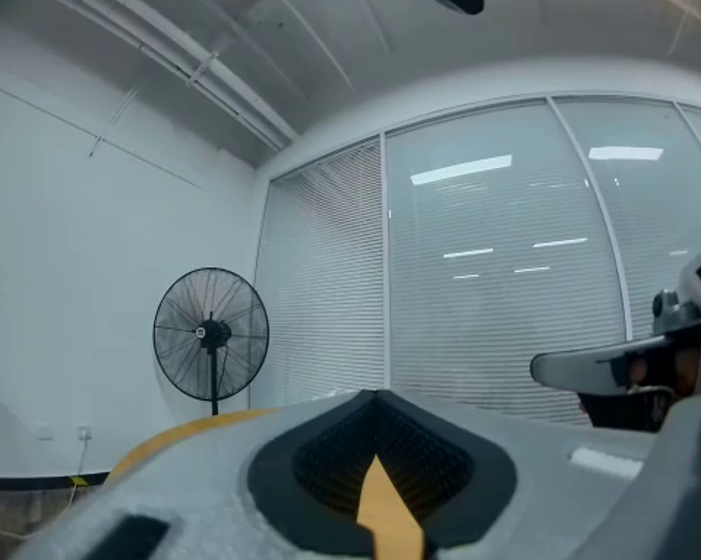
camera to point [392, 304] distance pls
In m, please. Around 1.083 metres.
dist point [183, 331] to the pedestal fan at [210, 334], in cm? Around 15.4 centimetres.
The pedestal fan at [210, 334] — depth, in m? Around 1.196 metres.
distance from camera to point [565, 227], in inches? Around 28.7 inches.
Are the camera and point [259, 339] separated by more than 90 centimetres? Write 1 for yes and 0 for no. 1
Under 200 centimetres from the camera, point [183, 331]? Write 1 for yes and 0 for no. 1
